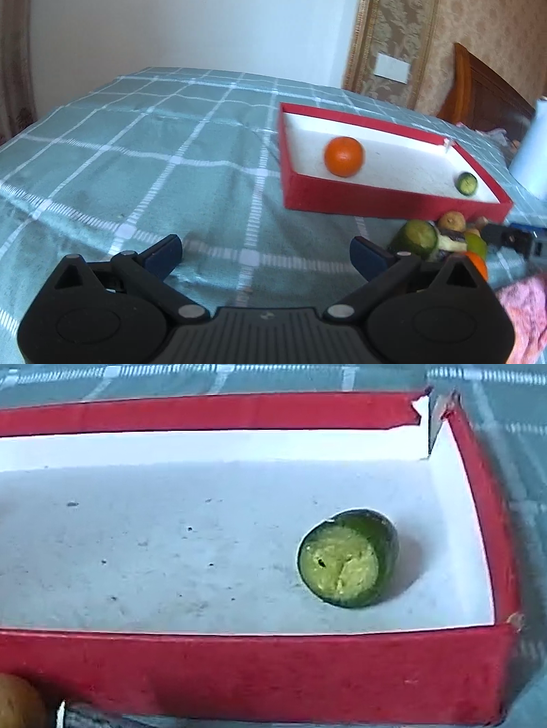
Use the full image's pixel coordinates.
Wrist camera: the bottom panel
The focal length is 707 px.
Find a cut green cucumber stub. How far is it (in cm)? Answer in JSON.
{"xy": [347, 558], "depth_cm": 22.8}
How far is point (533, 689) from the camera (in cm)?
19.3
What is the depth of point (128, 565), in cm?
27.6
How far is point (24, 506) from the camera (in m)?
0.328
